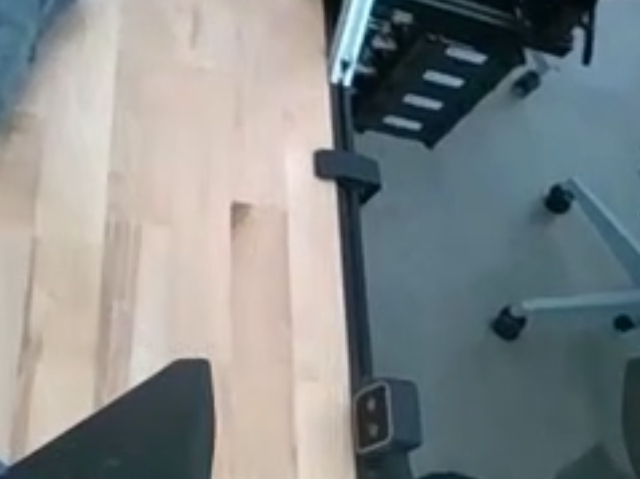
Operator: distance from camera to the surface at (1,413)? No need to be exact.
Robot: 0.53m.
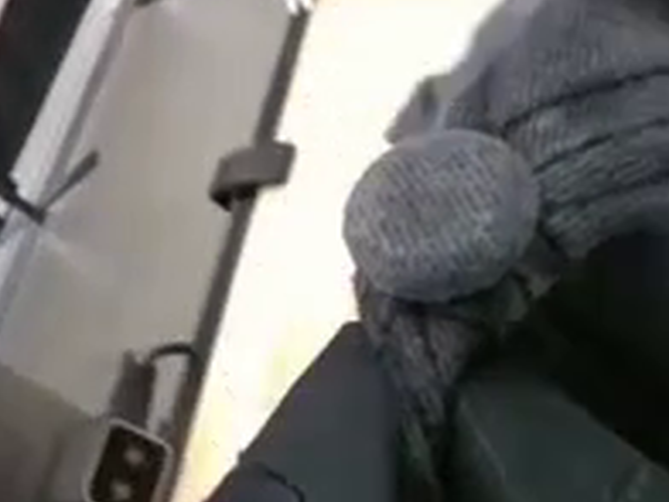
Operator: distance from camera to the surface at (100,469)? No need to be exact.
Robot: 0.53m.
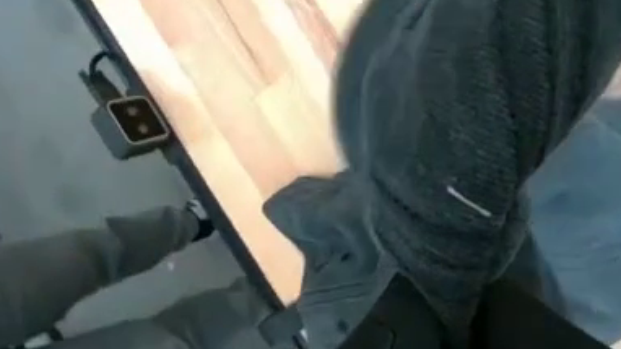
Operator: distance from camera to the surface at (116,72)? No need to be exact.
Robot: 0.52m.
